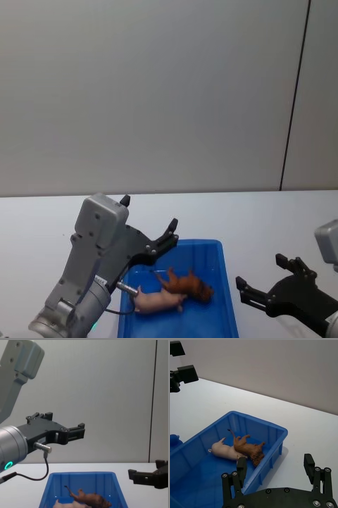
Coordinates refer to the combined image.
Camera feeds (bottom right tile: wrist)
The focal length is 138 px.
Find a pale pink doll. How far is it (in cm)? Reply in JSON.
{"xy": [226, 449], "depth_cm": 33.1}
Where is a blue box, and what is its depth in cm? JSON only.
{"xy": [260, 421], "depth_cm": 35.5}
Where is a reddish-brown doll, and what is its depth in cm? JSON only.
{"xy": [249, 447], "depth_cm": 32.8}
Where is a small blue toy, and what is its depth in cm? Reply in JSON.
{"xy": [170, 442], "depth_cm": 34.7}
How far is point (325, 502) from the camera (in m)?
0.100
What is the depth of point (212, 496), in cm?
27.2
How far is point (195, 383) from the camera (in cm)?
71.5
